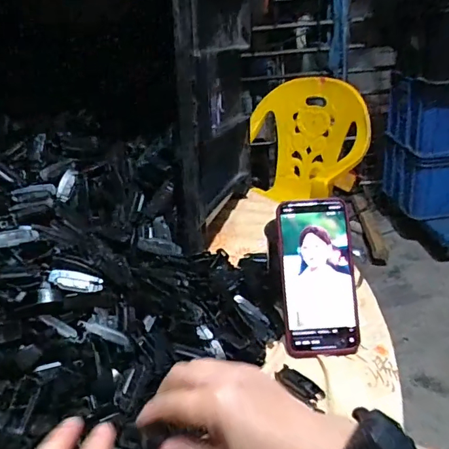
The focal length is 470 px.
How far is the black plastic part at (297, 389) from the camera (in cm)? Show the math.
Edges: (274, 376), (324, 412)
Actual span parallel to the image plane ≈ 5.8 cm
Apparent span = √((324 - 274)² + (412 - 376)²) = 62 px
Distance from the camera = focal length · actual span / apparent span = 470 · 5.8 / 62 = 44.0 cm
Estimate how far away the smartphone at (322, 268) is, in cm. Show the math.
Edges: (312, 199), (324, 355)
Actual span parallel to the image plane ≈ 16.7 cm
Apparent span = √((324 - 312)² + (355 - 199)²) = 156 px
Distance from the camera = focal length · actual span / apparent span = 470 · 16.7 / 156 = 50.3 cm
